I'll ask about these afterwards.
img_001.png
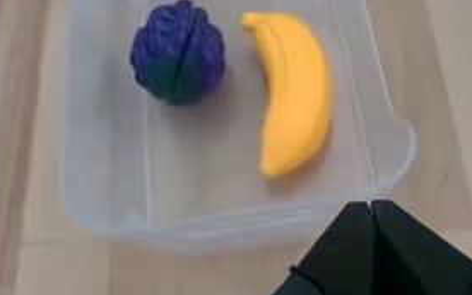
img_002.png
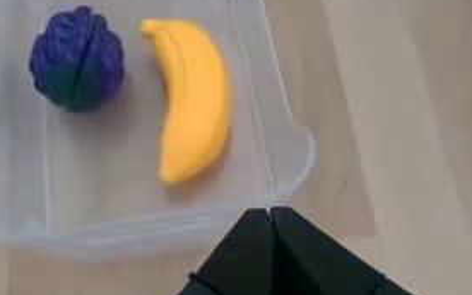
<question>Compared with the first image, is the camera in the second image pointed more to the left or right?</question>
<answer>right</answer>
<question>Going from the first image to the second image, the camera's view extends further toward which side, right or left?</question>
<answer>right</answer>
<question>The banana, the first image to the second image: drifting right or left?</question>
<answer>left</answer>
